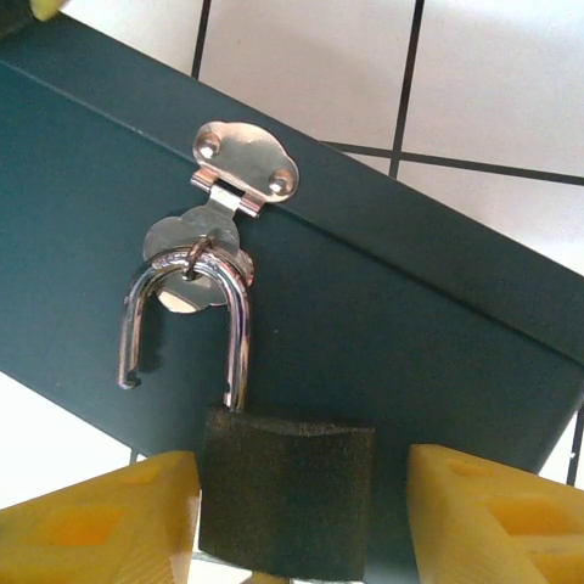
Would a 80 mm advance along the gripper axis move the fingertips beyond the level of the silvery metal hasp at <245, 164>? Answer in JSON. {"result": true}
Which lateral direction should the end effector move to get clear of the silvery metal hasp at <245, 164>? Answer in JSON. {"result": "right"}
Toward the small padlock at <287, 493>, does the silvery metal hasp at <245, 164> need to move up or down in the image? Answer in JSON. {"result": "down"}
